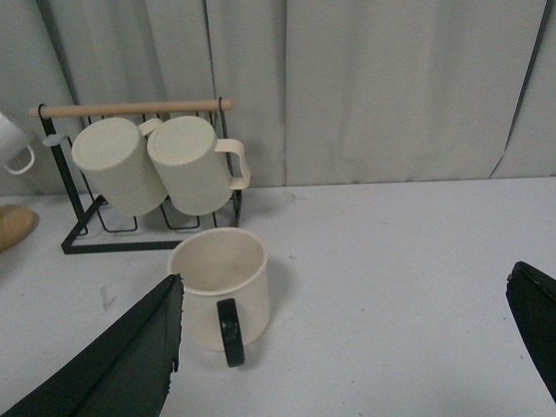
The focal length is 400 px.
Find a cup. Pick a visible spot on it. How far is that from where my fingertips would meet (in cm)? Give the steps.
Where the fingertips would meet: pixel (328, 276), depth ≈ 10.0 cm
Cup: pixel (220, 262), depth ≈ 43.5 cm
Forward = object depth - fingertip depth = 43.5 - 10.0 = 33.5 cm
Right of the fingertips ≈ -9.2 cm
Down from the fingertips ≈ 6.0 cm
Distance = √(forward² + right² + down²) = √(33.5² + (-9.2)² + 6.0²) = 35.3 cm
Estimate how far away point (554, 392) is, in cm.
8.5
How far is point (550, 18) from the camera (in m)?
0.494
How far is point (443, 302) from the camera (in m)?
0.434
